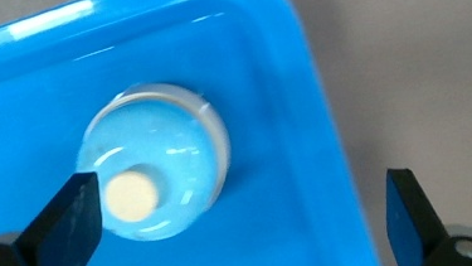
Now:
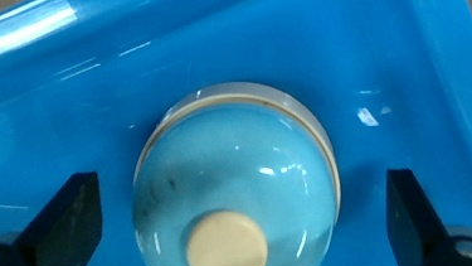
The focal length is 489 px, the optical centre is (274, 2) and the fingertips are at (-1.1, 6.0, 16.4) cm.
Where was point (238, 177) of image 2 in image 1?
[147, 149]
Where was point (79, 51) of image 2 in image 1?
[56, 52]
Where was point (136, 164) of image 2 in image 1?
[86, 134]
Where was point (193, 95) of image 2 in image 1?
[133, 87]
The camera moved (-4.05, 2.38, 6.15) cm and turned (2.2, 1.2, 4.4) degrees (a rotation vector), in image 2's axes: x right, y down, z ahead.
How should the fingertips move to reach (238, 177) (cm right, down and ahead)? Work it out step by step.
In image 1: (147, 149)
Lens distortion: small
With the camera's turn undone = (147, 149) rotated by (-2.2, -1.2, -4.4) degrees = (147, 181)
Parallax in x = 147 - 238 = -91 px
Pixels from centre = 147 - 274 = -127 px
Depth = (focal length * move right - pixels from centre * move ahead) / parallax = (489 * (-4.05) - (-127) * 6.15) / (-91) = (-1980.45 - (-781.05)) / (-91) = -1199.4 / (-91) = 13.2 cm
Right of the camera = (x - centre x) * depth / focal length = (238 - 274) * 13.2 / 489 = -1.0 cm
Down from the camera = (y - centre y) * depth / focal length = (177 - 2) * 13.2 / 489 = 4.7 cm
From the fingertips = (right, down, depth) - fingertips = (-1.0, 4.7, 13.2) - (-1.1, 6.0, 16.4) = (0.1, -1.3, -3.2) cm
Between the fingers? maybe
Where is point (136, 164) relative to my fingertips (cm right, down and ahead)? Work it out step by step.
In image 1: (86, 134)
Lens distortion: small
With the camera's turn undone = (86, 134) rotated by (-2.2, -1.2, -4.4) degrees = (84, 170)
Parallax in x = 84 - 136 = -52 px
Pixels from centre = 84 - 274 = -190 px
Depth = (focal length * move right - pixels from centre * move ahead) / parallax = (489 * (-4.05) - (-190) * 6.15) / (-52) = (-1980.45 - (-1168.5)) / (-52) = -811.95 / (-52) = 15.6 cm
Right of the camera = (x - centre x) * depth / focal length = (136 - 274) * 15.6 / 489 = -4.4 cm
Down from the camera = (y - centre y) * depth / focal length = (164 - 2) * 15.6 / 489 = 5.2 cm
From the fingertips = (right, down, depth) - fingertips = (-4.4, 5.2, 15.6) - (-1.1, 6.0, 16.4) = (-3.3, -0.8, -0.8) cm
Between the fingers? maybe
